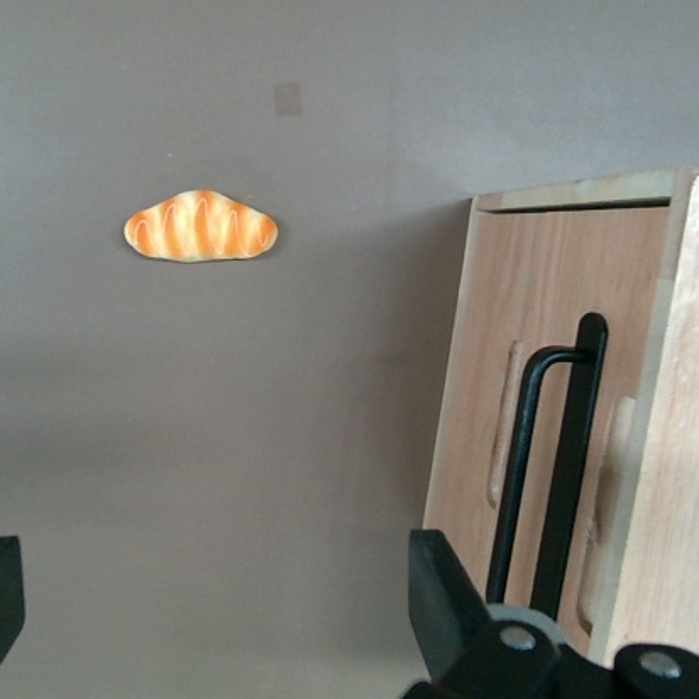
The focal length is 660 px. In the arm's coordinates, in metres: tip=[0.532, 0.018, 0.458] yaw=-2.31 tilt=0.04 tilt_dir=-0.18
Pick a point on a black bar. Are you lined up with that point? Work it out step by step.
Black bar: at (562, 464)
Spot straight below the gripper: (256, 296)
Error right in the picture ≈ 0.178 m
Error up in the picture ≈ -0.066 m
Picture right, in the arm's axes = (cos(yaw), sin(yaw)) = (cos(-2.31), sin(-2.31)) = (-0.674, -0.739)
Picture up, in the arm's axes = (-sin(yaw), cos(yaw)) = (0.739, -0.674)
Move = error right * picture right + error up * picture up = 0.178 * (-0.674, -0.739) + (-0.066) * (0.739, -0.674) = (-0.169, -0.087) m
Goal = tip + move = (0.532, 0.018) + (-0.169, -0.087) = (0.363, -0.069) m
Distance to move = sqrt((-0.169)^2 + (-0.087)^2) = 0.190 m
Lined up (within 0.02 m)? 0.190 >= 0.02, so no
